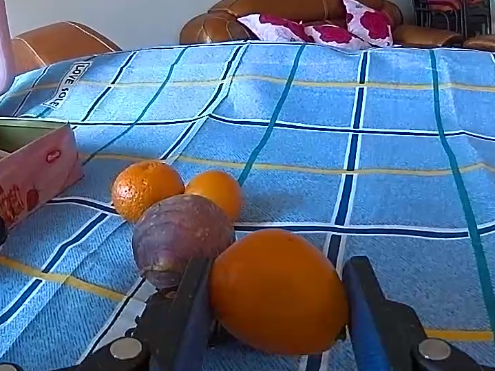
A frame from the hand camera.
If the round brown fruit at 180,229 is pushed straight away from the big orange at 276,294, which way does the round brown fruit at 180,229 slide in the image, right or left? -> left
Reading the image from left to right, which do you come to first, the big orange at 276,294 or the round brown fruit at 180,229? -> the round brown fruit
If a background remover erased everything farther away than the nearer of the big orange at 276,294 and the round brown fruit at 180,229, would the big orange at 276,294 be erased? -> no
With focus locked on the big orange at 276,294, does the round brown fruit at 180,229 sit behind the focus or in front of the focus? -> behind the focus
